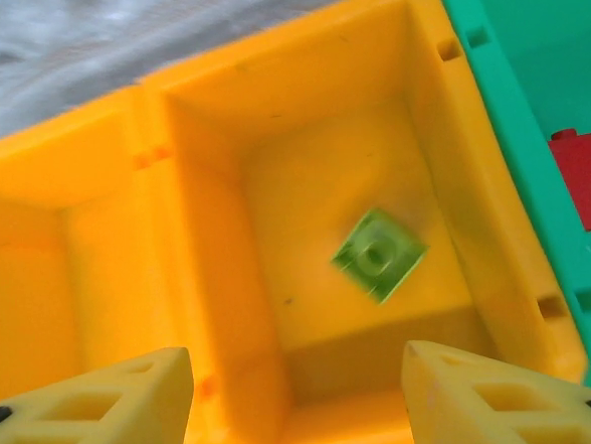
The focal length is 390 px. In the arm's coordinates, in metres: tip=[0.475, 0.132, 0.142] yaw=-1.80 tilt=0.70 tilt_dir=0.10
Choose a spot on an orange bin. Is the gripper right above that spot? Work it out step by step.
Orange bin: pixel (180, 210)
Where the gripper would land: (353, 327)
Gap right in the picture ~ -0.052 m
Gap up in the picture ~ 0.047 m
Picture right, in the arm's axes = (cos(yaw), sin(yaw)) = (cos(-1.80), sin(-1.80)) = (-0.227, -0.974)
Picture up, in the arm's axes = (-sin(yaw), cos(yaw)) = (0.974, -0.227)
Move = gap right * picture right + gap up * picture up = -0.052 * (-0.227, -0.974) + 0.047 * (0.974, -0.227) = (0.058, 0.040) m
Target = tip + move = (0.475, 0.132) + (0.058, 0.040) = (0.533, 0.172) m
Distance to move = sqrt(0.058**2 + 0.040**2) = 0.070 m
Lined up (within 0.02 m)? 0.070 >= 0.02, so no
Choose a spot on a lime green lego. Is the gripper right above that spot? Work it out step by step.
Lime green lego: pixel (381, 253)
Where the gripper would land: (353, 327)
Gap right in the picture ~ 0.017 m
Gap up in the picture ~ 0.034 m
Picture right, in the arm's axes = (cos(yaw), sin(yaw)) = (cos(-1.80), sin(-1.80)) = (-0.227, -0.974)
Picture up, in the arm's axes = (-sin(yaw), cos(yaw)) = (0.974, -0.227)
Move = gap right * picture right + gap up * picture up = 0.017 * (-0.227, -0.974) + 0.034 * (0.974, -0.227) = (0.029, -0.024) m
Target = tip + move = (0.475, 0.132) + (0.029, -0.024) = (0.504, 0.108) m
Distance to move = sqrt(0.029**2 + (-0.024)**2) = 0.038 m
Lined up (within 0.02 m)? 0.038 >= 0.02, so no
